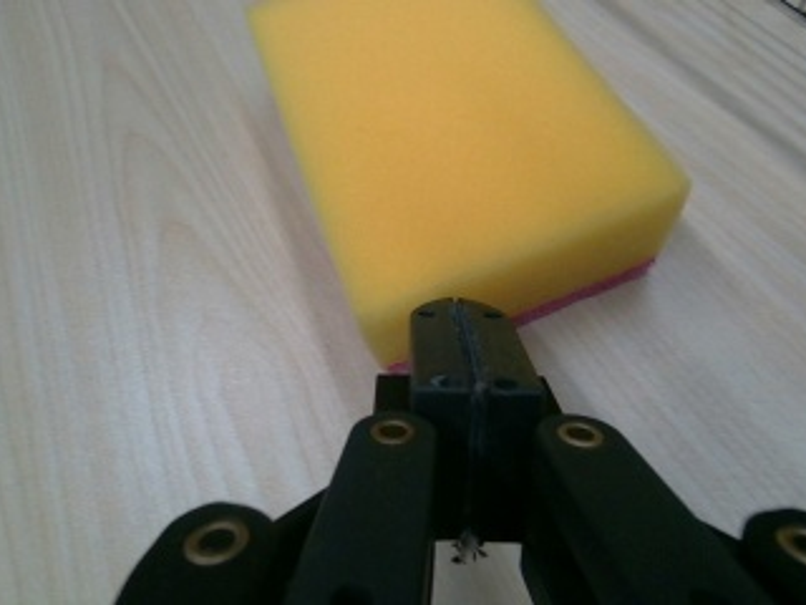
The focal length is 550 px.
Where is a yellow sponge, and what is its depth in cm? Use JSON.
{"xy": [499, 187], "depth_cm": 11.1}
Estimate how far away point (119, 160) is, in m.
0.177
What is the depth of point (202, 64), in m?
0.191
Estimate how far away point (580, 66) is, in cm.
12.2
